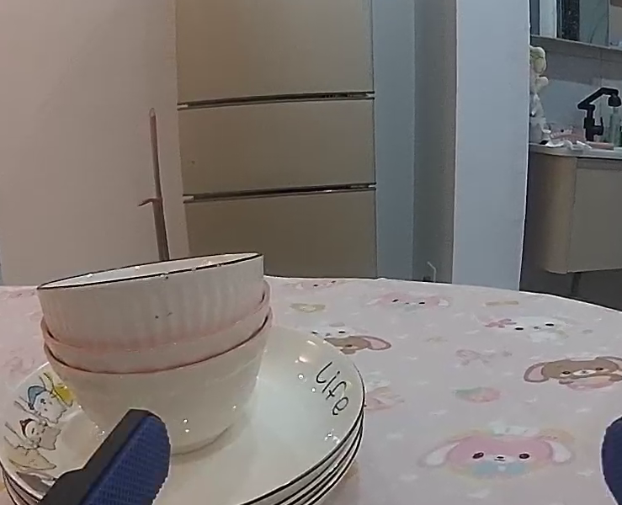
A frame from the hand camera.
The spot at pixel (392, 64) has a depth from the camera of 178.7 centimeters.
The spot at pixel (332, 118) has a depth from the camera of 131.3 centimeters.
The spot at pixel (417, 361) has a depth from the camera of 39.0 centimeters.
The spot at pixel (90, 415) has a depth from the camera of 22.4 centimeters.
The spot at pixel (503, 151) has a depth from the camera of 143.6 centimeters.
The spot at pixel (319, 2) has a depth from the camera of 123.5 centimeters.
